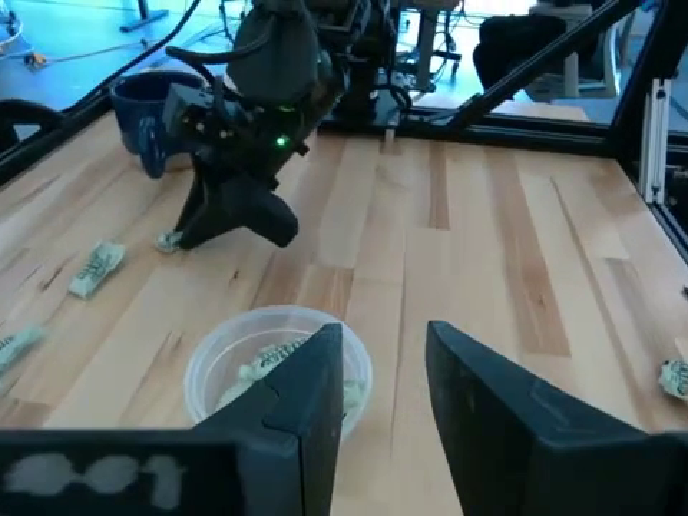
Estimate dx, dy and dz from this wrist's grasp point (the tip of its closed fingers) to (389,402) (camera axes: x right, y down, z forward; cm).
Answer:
(2.0, 7.9, 20.8)

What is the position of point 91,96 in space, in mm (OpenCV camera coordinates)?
(-366, -233, 671)

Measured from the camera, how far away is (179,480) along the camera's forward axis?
3.5 centimetres

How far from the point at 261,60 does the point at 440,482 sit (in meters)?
0.30

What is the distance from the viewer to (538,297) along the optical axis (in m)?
0.41

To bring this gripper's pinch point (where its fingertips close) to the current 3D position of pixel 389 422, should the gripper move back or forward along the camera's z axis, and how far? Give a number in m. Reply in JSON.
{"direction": "forward", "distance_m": 0.196}

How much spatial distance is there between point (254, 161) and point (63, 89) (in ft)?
11.70

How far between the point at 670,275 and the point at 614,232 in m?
0.07

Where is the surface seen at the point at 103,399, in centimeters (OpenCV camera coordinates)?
(-16.1, 9.5, 30.9)

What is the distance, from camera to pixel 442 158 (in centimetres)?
61.2

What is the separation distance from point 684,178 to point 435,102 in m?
0.37

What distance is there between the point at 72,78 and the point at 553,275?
392.9cm

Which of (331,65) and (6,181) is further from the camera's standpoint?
(6,181)

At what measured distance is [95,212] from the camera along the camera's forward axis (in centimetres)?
48.0

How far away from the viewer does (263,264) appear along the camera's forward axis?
427mm

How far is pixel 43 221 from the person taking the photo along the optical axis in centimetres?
46.5

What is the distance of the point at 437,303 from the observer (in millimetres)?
395

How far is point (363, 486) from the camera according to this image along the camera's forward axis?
0.889 ft

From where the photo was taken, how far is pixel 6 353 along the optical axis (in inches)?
12.67

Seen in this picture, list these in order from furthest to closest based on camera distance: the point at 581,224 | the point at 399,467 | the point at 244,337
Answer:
1. the point at 581,224
2. the point at 244,337
3. the point at 399,467

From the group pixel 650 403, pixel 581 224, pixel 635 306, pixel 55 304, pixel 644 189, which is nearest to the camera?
pixel 650 403

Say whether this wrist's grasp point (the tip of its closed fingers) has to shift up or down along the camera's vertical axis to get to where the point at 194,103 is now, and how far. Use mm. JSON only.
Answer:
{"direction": "up", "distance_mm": 136}

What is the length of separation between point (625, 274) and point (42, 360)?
50.0cm

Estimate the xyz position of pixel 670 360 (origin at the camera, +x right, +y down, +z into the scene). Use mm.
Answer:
(244, 77, 341)

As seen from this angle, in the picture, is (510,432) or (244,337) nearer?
(510,432)

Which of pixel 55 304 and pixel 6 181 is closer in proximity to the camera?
pixel 55 304

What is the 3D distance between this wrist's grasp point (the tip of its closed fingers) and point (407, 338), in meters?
0.26
